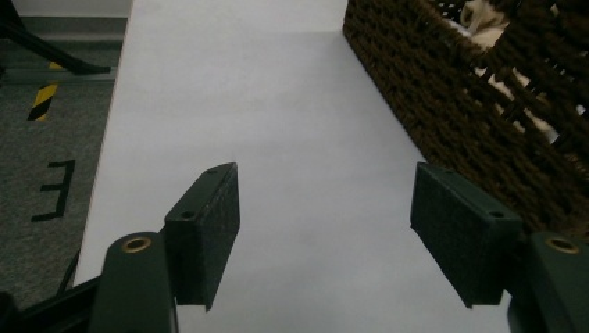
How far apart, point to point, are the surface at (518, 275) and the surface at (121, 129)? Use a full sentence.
The direct distance between the surface at (518, 275) and the surface at (121, 129) works out to 21.3 centimetres.
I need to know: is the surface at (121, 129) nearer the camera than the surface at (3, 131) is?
yes
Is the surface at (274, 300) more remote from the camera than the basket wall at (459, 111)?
no
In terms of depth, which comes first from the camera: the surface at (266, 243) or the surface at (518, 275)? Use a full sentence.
Of the surface at (266, 243) and the surface at (518, 275), the camera is closer to the surface at (518, 275).
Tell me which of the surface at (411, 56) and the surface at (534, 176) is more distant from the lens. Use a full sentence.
Ranking the surface at (411, 56) and the surface at (534, 176) by depth, the farther comes out as the surface at (411, 56).
